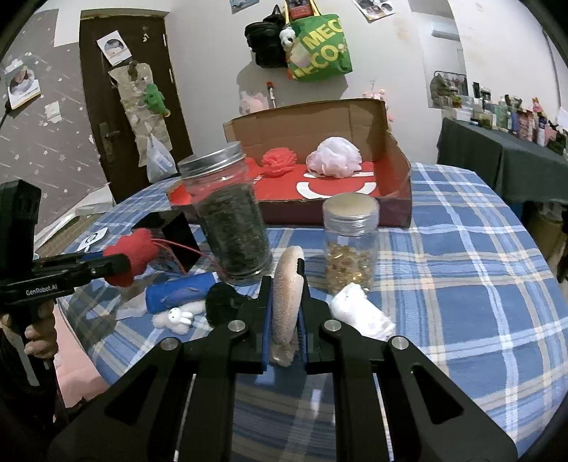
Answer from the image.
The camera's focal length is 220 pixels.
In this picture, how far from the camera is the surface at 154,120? Approximately 120.0 cm.
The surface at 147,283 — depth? Roughly 23.4 cm from the viewpoint.
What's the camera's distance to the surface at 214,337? The surface at 214,337 sits about 6.9 cm away.
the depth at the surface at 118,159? 102.8 cm.
